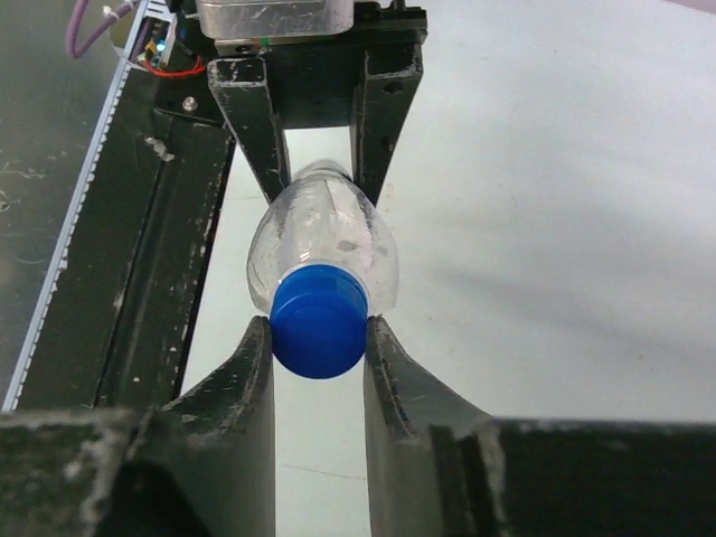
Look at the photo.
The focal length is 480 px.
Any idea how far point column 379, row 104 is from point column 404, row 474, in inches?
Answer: 6.3
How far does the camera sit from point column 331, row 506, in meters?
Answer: 0.407
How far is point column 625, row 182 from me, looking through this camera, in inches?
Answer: 23.3
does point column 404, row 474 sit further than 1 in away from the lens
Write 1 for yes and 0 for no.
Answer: 1
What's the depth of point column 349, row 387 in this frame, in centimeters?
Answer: 44.1
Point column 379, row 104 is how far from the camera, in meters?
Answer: 0.190
